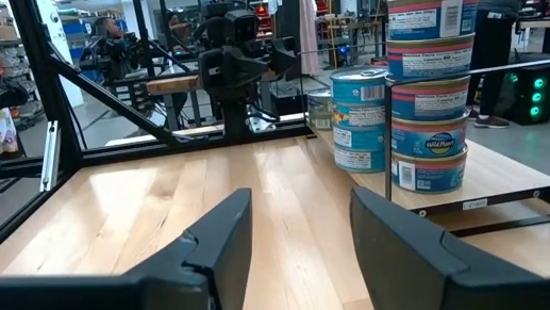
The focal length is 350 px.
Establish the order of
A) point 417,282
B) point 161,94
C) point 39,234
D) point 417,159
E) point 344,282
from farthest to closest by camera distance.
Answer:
point 161,94
point 39,234
point 417,159
point 344,282
point 417,282

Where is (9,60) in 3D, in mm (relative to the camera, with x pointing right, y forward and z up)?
(-3739, 4708, 1330)

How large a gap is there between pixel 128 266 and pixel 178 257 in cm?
37.9

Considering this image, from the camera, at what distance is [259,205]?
50.1 cm

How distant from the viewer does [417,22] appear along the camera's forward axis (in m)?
0.329

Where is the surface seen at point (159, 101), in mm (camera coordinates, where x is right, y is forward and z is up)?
(-818, 2414, 375)

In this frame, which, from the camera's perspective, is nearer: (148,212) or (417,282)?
(417,282)

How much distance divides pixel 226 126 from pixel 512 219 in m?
0.540

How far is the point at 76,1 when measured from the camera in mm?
4671

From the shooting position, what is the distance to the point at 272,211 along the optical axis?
477 mm

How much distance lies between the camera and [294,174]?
1.932 feet

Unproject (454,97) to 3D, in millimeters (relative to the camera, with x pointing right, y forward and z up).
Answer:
(178, 346, 57)

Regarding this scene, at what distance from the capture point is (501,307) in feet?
0.155

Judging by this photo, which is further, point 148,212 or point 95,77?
point 95,77

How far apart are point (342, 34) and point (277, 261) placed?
4.944 metres

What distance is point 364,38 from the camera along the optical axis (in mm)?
4878

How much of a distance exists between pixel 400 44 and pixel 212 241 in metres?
0.338

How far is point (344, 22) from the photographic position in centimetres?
481.0

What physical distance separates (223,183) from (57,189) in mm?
338

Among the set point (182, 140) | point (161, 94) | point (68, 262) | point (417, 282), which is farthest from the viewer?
point (161, 94)

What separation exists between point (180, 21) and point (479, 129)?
3233 millimetres

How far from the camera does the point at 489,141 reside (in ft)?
9.374
